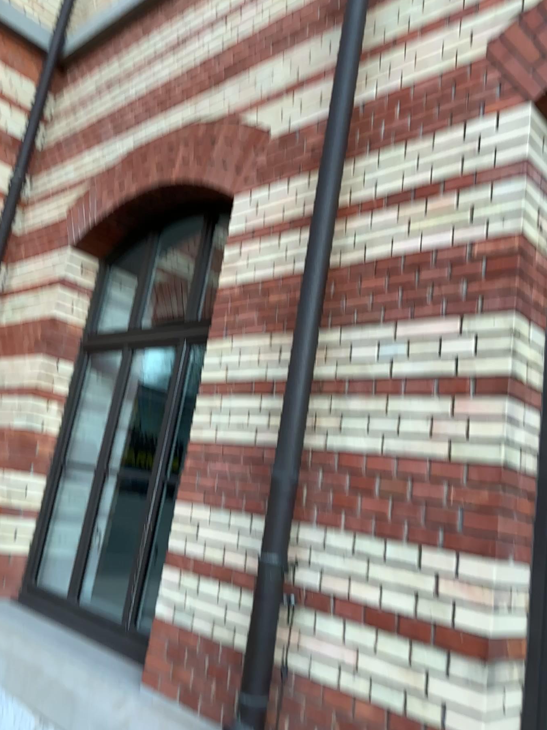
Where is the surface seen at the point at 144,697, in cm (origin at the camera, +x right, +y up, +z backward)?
(-58, -148, -291)

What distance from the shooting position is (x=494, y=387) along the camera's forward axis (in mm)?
2114

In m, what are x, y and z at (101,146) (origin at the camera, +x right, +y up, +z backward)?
(-1.33, 1.69, -4.96)

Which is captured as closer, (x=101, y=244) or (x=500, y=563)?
(x=500, y=563)

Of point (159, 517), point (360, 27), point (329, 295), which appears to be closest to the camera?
point (329, 295)

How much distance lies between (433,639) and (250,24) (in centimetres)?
349

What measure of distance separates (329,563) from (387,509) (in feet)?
0.98

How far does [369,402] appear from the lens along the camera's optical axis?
2.41 m

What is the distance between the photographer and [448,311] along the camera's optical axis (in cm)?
229

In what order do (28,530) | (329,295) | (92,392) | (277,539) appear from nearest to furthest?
1. (277,539)
2. (329,295)
3. (28,530)
4. (92,392)

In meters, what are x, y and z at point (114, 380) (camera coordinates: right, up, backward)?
(-1.07, -0.11, -4.34)

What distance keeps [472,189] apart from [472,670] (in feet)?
5.30

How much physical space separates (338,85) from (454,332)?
4.41 feet

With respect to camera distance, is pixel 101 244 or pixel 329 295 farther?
pixel 101 244

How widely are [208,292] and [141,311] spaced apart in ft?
2.39

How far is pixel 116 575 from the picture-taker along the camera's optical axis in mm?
4209

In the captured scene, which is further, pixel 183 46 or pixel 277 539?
pixel 183 46

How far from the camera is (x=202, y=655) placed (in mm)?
2616

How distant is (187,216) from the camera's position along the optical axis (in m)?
4.05

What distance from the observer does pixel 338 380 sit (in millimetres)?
2528

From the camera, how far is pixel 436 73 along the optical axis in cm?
265

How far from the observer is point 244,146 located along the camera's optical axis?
350 cm

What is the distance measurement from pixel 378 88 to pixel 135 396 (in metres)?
2.40
